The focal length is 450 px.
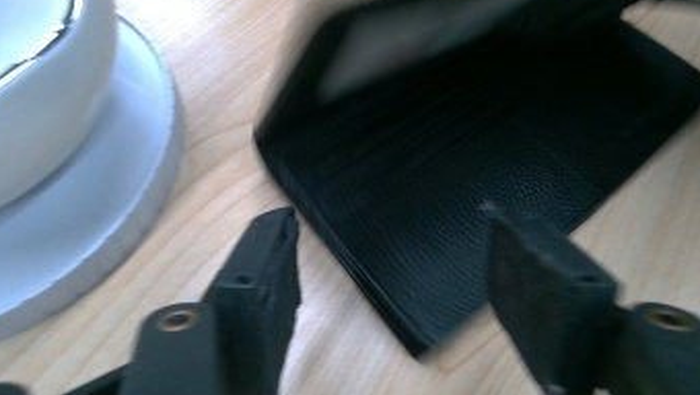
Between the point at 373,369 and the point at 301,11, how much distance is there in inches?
7.04

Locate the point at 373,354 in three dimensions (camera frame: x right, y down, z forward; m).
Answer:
(0.008, 0.053, 0.148)

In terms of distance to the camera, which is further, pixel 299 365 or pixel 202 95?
pixel 202 95

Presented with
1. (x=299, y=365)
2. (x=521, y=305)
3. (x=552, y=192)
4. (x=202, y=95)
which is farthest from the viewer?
(x=202, y=95)

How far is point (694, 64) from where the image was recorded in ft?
0.743

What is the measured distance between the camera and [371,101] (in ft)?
0.626

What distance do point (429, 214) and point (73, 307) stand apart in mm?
130

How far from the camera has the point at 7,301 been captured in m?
0.141

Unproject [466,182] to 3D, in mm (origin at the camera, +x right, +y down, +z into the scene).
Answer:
(46, -6, 177)

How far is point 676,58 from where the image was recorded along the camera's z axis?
22.3 cm

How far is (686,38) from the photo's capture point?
0.237 meters

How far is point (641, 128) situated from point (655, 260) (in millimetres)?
63

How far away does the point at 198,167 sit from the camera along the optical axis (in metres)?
0.182

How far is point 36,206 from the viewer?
0.508 feet

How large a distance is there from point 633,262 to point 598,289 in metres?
0.123

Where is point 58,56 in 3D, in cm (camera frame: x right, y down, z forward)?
(-7.6, -3.7, 11.8)

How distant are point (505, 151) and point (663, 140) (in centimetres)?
7.6

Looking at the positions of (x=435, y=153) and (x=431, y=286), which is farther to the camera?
(x=435, y=153)

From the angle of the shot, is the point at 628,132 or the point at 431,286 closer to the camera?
the point at 431,286

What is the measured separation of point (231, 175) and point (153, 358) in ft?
0.413

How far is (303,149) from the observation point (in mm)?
179

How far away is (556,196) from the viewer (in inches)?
7.03

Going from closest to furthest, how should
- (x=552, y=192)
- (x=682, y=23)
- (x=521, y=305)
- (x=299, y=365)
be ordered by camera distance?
(x=521, y=305)
(x=299, y=365)
(x=552, y=192)
(x=682, y=23)
